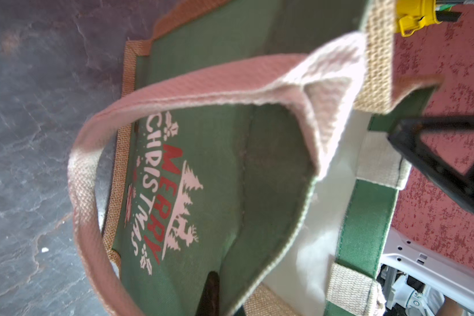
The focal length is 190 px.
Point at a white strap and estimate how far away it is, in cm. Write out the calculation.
Position in the image: (354, 292)
Edges: (347, 311), (365, 275)
Apparent size = √((365 − 347)² + (311 − 275)²) = 40 px
True size ≈ 4.1 cm
Distance from the camera = focal length × true size / apparent size = 190 × 4.1 / 40 = 19.5 cm
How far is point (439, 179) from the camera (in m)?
0.121
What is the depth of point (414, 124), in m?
0.127
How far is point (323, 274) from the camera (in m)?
0.208
